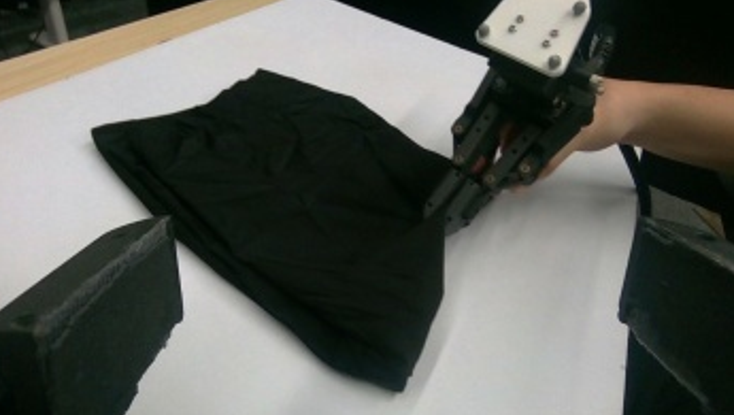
Is pixel <7, 405> nearer to the camera than pixel <152, 373>, or the other way round?
pixel <7, 405>
I want to know how far pixel <381, 154> is from the camera.
15.1 inches
Which has the larger distance to the camera, pixel <298, 213> or pixel <264, 3>?
pixel <264, 3>
Tell me how far it is between pixel <264, 3> and pixel <381, 154>.
17.1 inches
Give the depth of pixel <637, 167> relative to the camera.
17.2 inches
Has pixel <432, 128> got more than 13 inches of space between it and the camera? Reply YES or NO.
YES
